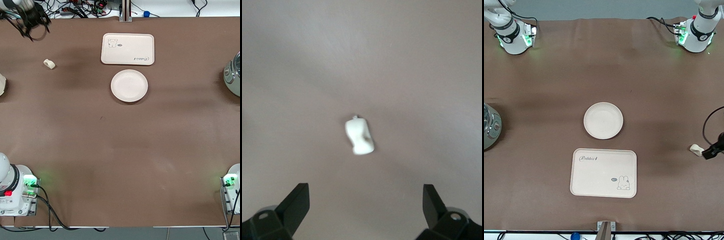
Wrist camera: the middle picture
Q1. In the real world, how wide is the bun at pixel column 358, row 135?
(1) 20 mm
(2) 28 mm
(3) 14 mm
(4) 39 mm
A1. (4)

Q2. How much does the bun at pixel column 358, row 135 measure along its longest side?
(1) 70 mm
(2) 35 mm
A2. (1)

